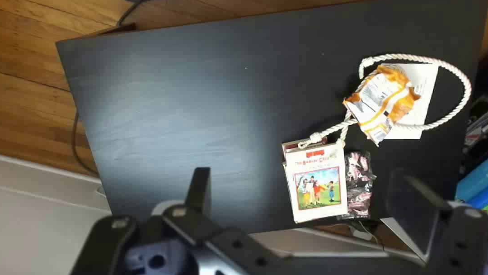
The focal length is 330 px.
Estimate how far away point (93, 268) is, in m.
0.09
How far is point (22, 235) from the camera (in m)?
1.12
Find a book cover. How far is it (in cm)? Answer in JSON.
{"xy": [315, 164], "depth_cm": 77.2}
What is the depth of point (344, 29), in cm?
68.9
